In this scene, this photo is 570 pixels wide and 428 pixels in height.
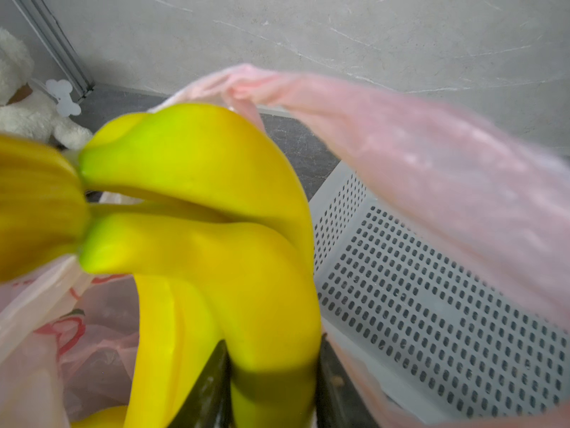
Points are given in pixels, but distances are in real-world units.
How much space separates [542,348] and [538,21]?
381mm

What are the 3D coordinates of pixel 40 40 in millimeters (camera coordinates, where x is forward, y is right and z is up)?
(493, -523, 346)

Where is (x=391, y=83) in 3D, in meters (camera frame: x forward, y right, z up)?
(0.422, 0.184, 0.211)

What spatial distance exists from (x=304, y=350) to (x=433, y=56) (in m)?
0.465

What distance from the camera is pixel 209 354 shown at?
0.270 ft

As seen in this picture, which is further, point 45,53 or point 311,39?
point 45,53

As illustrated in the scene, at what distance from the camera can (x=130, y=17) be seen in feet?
1.479

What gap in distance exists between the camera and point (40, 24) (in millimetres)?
483

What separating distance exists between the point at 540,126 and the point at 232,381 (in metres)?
0.587

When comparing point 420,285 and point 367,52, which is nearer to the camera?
point 420,285

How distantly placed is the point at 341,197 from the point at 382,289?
12.6 centimetres

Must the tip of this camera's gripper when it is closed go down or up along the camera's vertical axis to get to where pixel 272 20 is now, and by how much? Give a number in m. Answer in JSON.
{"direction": "up", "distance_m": 0.350}

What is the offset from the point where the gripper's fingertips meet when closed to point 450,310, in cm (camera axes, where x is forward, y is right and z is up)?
(20.7, 20.6, -6.0)

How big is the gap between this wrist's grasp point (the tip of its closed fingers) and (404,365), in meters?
0.253

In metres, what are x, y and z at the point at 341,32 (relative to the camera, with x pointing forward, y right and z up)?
(0.386, 0.090, 0.271)

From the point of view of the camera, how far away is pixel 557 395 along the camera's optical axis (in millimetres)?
262

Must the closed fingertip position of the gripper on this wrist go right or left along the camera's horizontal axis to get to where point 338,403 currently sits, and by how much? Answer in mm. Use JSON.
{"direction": "right", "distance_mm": 17}

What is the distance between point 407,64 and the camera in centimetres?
39.5

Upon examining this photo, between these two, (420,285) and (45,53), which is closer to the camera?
(420,285)

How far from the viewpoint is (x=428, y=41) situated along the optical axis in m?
0.367

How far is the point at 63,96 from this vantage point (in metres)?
0.404

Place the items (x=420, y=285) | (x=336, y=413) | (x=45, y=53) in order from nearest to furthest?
1. (x=336, y=413)
2. (x=420, y=285)
3. (x=45, y=53)

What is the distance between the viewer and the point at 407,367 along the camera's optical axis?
27.4 centimetres

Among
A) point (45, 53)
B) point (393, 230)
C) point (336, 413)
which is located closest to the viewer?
point (336, 413)

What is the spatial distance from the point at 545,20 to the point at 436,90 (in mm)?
128

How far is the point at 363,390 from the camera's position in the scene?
0.700 feet

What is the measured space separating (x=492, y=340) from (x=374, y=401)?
0.181 metres
